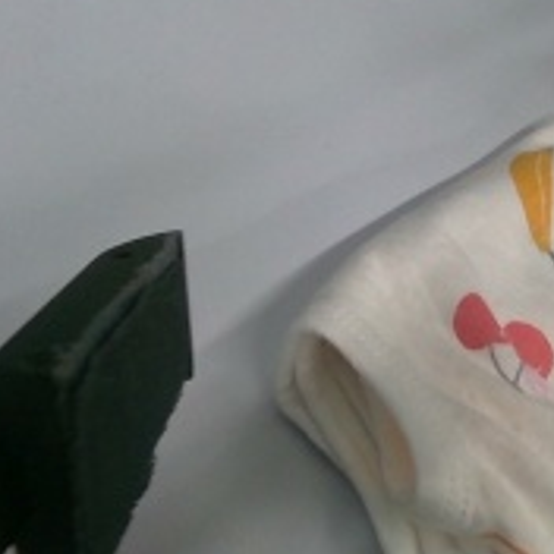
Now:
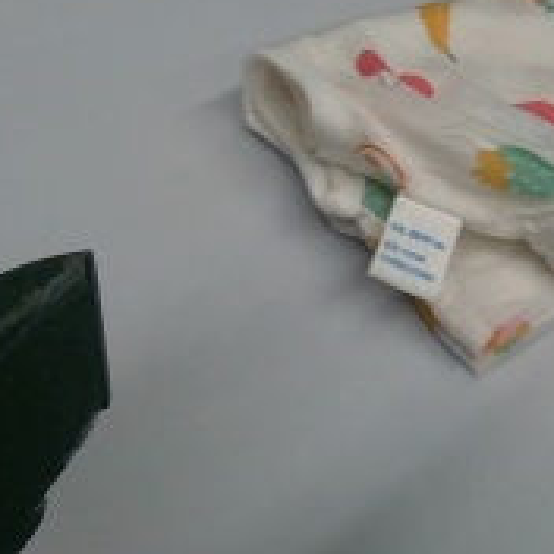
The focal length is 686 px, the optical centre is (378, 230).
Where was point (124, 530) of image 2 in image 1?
out of view
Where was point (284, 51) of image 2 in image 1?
[351, 306]
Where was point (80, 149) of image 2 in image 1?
hidden
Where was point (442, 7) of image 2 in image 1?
[542, 175]
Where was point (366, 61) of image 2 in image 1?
[468, 315]
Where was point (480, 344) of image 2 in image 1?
out of view
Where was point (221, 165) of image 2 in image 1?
[241, 494]
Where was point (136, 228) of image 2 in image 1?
out of view
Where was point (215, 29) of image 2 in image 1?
[214, 182]
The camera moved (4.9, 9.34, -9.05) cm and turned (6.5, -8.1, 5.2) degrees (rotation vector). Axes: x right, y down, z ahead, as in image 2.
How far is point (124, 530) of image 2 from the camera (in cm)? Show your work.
Match in image 1: out of view, so can't triangulate
Depth ~ 14.8 cm
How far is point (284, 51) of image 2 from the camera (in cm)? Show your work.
Match in image 1: (351, 306)
Lens distortion: small
With the camera's turn undone = (351, 306) rotated by (-6.5, 8.1, -5.2) degrees = (459, 385)
Parallax in y = 385 - 51 = 334 px
Pixels from centre = 385 - 230 = 155 px
Depth = (focal length * move down - pixels from centre * move ahead) / parallax = (686 * 9.34 - 155 * (-9.05)) / 334 = (6407.24 - (-1402.75)) / 334 = 7809.99 / 334 = 23.4 cm
